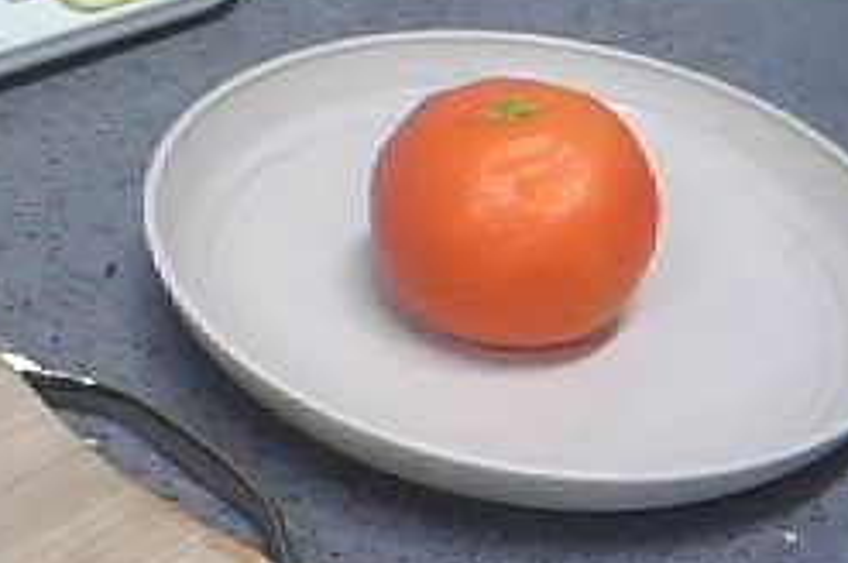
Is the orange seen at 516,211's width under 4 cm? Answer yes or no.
no
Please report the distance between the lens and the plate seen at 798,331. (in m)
~0.438 m
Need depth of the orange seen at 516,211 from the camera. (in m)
~0.388 m
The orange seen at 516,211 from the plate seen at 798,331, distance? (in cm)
~9.4 cm
